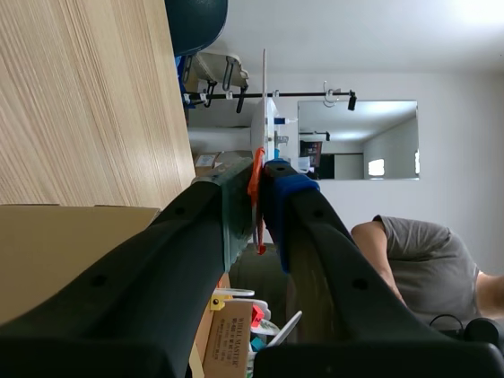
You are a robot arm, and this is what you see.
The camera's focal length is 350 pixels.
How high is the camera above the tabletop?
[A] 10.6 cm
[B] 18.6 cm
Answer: B
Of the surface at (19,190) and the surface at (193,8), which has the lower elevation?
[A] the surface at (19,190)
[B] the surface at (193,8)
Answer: A
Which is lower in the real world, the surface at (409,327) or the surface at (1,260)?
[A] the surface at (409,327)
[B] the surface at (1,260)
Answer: B
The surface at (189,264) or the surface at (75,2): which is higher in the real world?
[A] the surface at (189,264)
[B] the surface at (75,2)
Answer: A
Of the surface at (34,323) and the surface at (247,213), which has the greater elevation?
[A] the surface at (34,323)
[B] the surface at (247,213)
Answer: B
